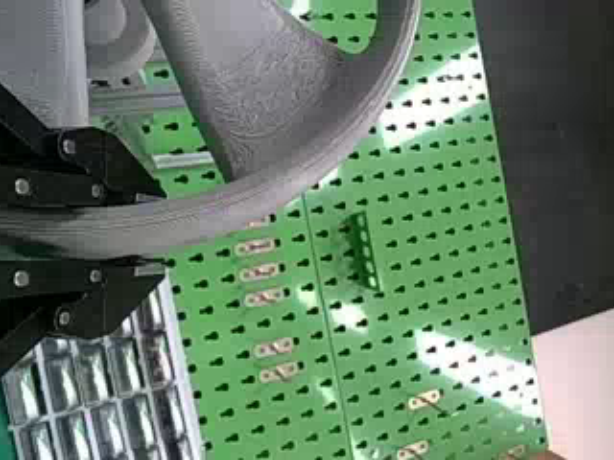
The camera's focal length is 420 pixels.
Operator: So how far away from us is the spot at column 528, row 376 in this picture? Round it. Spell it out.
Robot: Ninety-seven centimetres.
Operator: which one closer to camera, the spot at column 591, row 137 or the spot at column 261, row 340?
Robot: The spot at column 261, row 340.
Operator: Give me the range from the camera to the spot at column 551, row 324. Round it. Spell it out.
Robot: One hundred nine centimetres.
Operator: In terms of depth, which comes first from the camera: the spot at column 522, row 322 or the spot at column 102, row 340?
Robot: The spot at column 102, row 340.
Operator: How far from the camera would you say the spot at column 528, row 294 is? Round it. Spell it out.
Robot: One hundred seven centimetres.
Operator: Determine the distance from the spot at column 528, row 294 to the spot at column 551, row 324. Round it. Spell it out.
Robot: Twelve centimetres.
